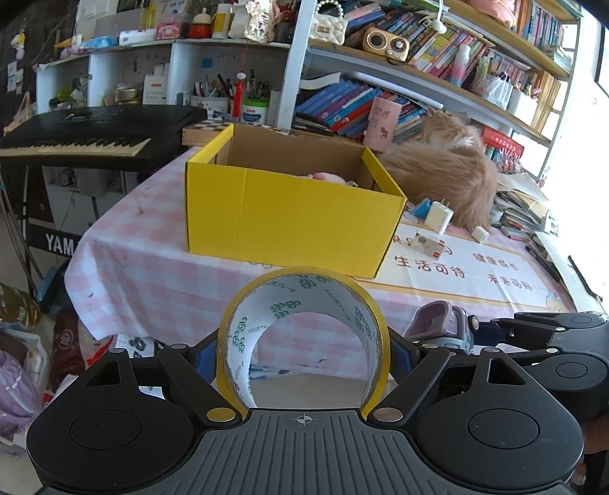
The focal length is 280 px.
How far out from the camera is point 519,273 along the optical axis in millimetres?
476

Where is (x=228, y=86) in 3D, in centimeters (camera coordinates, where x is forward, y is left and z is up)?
(83.9, 27.1, 62.0)

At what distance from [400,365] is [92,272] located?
1.395 feet

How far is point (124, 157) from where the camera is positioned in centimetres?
52.1

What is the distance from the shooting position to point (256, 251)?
1.065 feet

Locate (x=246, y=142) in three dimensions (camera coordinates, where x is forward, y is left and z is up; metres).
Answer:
(0.439, 0.099, 0.200)

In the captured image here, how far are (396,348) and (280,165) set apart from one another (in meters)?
0.41

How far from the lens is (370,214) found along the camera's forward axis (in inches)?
11.67

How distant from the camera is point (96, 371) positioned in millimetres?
69

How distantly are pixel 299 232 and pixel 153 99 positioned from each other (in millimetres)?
885

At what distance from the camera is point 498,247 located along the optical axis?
1.805ft

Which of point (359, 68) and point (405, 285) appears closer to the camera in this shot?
point (405, 285)

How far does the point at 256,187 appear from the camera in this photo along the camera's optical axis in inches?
10.82

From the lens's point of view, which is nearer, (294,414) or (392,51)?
(294,414)

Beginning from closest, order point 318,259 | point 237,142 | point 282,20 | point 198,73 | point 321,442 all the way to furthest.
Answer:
1. point 321,442
2. point 318,259
3. point 237,142
4. point 282,20
5. point 198,73

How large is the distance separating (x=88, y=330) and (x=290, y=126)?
72.6 cm

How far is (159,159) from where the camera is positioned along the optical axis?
0.56m

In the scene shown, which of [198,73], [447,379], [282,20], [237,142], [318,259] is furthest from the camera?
[198,73]

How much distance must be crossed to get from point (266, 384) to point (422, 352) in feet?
3.19

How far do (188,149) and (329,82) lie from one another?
442 millimetres

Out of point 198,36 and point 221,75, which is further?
point 221,75

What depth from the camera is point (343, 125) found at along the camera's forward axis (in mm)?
817

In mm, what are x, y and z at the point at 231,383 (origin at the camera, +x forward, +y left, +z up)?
(109, 31, -51)
